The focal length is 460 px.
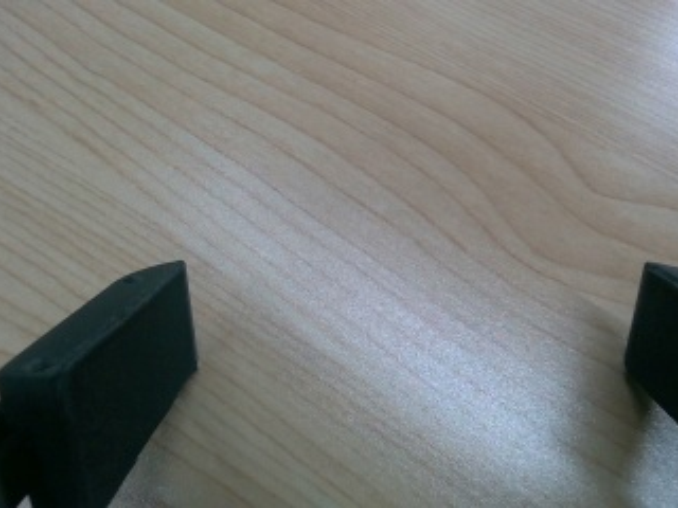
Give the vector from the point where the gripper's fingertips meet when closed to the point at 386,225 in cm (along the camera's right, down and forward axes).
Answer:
(-0.4, -1.3, 0.1)

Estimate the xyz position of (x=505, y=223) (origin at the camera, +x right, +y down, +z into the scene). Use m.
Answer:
(0.041, -0.008, 0.111)

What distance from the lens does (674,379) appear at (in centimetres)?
7.0

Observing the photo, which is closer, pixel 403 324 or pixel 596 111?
pixel 403 324

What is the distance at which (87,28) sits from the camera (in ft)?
0.497

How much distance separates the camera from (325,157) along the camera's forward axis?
0.404 ft

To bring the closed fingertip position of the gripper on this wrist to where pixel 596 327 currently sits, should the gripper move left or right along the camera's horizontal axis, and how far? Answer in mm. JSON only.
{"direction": "right", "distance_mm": 41}

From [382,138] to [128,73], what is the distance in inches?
3.15

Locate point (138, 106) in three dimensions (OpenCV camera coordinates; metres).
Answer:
(-0.057, -0.042, 0.135)

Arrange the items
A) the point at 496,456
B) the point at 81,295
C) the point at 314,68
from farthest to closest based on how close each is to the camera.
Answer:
the point at 314,68 → the point at 81,295 → the point at 496,456

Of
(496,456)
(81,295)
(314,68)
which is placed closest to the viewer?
(496,456)

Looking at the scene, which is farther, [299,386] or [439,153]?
[439,153]

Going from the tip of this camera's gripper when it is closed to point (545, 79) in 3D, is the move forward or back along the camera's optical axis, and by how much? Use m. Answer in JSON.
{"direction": "forward", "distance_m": 0.020}

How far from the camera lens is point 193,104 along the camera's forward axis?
0.440ft

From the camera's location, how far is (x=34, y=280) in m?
0.112

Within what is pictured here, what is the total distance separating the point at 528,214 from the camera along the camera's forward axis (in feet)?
0.367

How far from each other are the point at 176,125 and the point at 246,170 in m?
0.026

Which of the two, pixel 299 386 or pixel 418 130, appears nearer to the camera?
pixel 299 386

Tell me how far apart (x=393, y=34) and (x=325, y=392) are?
11.0 cm

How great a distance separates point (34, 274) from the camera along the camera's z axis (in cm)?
11.3

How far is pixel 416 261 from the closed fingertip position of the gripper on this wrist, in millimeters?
6

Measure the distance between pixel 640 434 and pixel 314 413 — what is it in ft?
0.216

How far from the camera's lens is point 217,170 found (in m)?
0.123

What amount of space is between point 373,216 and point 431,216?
0.014 meters

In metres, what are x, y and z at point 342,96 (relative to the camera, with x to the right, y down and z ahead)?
(0.001, -0.045, 0.133)

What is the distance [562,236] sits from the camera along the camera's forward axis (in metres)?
0.108

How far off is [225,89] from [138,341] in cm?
8.9
